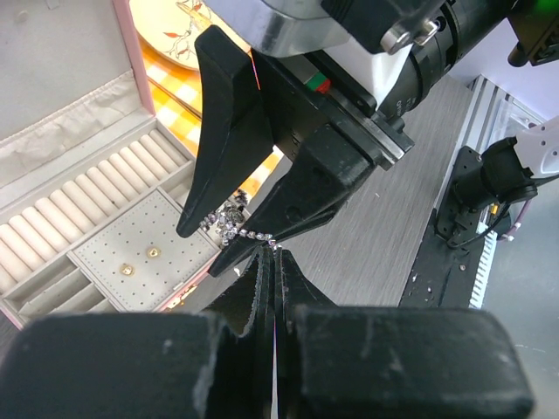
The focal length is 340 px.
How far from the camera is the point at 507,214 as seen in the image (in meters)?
0.609

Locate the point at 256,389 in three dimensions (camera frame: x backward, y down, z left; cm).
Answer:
(-6.4, 3.3, 0.4)

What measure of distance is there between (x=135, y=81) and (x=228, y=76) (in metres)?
0.289

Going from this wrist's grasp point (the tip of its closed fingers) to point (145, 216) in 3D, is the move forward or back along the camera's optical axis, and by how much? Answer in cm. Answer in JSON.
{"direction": "forward", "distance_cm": 20.8}

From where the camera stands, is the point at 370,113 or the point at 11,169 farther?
the point at 11,169

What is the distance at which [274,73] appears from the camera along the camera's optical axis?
0.121 metres

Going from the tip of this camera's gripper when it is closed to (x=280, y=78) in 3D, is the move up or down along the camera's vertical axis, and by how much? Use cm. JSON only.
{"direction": "up", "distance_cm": 6.5}

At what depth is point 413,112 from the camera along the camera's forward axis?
0.632 meters

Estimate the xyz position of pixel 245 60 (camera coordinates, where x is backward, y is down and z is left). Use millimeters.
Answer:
(-122, -54, 12)

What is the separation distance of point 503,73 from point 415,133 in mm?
281

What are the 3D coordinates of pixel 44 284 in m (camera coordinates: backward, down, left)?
(-0.315, 0.068, 0.219)

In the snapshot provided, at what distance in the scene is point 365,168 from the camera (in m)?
0.114

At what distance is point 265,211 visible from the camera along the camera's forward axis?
0.158 m

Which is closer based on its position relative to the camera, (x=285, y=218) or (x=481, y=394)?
(x=481, y=394)

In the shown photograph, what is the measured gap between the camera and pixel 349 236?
19.85 inches

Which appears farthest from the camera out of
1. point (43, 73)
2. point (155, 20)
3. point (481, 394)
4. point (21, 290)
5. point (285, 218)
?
point (155, 20)

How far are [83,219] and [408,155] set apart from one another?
49.8 centimetres

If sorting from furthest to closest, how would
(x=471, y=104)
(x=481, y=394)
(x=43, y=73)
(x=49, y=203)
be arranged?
(x=471, y=104), (x=49, y=203), (x=43, y=73), (x=481, y=394)

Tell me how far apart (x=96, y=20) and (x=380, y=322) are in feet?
1.140

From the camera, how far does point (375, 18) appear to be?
0.259 feet

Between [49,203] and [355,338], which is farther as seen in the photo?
[49,203]

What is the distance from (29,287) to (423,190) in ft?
1.797

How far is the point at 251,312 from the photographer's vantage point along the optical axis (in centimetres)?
7.7

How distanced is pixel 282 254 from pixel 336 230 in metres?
0.382

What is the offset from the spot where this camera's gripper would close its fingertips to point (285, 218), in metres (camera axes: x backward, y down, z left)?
(-0.004, -0.015, -0.006)

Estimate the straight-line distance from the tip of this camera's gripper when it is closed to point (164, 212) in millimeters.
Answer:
246

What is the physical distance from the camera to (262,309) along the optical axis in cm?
8.0
